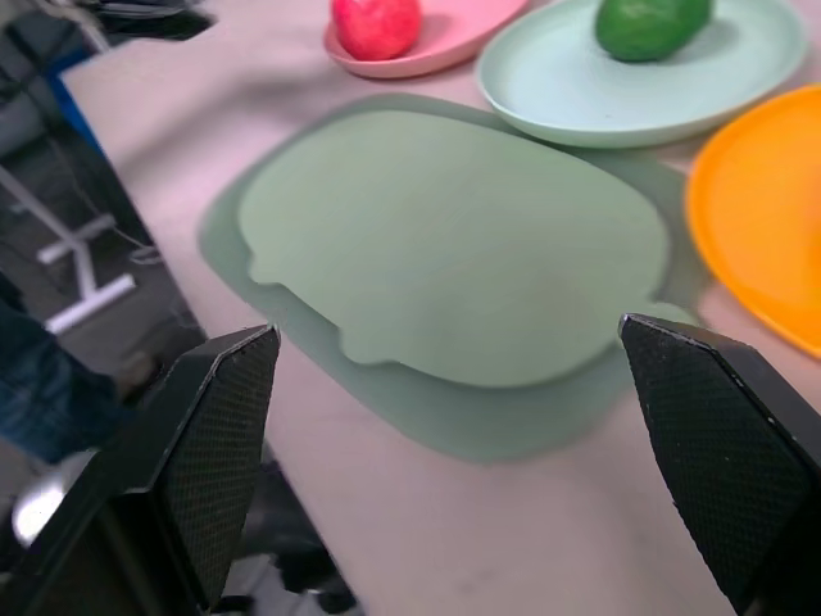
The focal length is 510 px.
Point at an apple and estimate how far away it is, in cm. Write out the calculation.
Position in the image: (377, 31)
Endpoints: (336, 30), (420, 30)
Size in pixels = 420 - 336 = 84 px
Physical size ≈ 7.1 cm
Depth = focal length · physical size / size in pixels = 510 · 7.1 / 84 = 43.1 cm
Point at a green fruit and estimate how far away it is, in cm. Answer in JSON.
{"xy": [636, 31], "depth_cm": 31.8}
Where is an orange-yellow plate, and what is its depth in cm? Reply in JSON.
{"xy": [753, 193], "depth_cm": 24.0}
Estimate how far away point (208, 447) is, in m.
0.068
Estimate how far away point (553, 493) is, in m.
0.195
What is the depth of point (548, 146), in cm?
31.3
